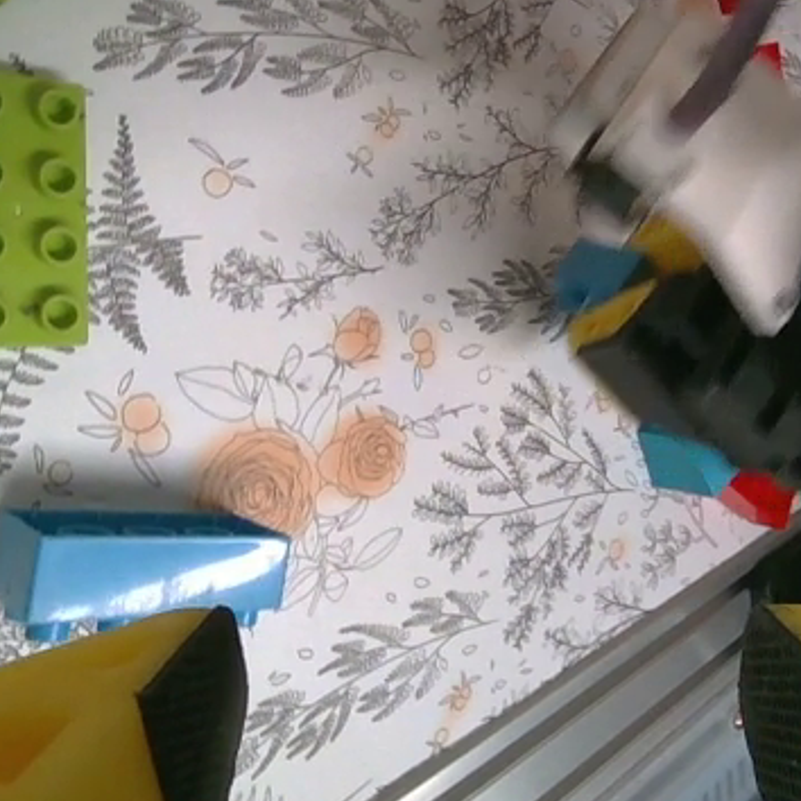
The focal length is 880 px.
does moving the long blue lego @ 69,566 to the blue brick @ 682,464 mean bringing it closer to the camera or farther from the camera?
Farther.
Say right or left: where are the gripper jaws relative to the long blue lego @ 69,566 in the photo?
Right.
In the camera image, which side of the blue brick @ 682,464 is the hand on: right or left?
Left.
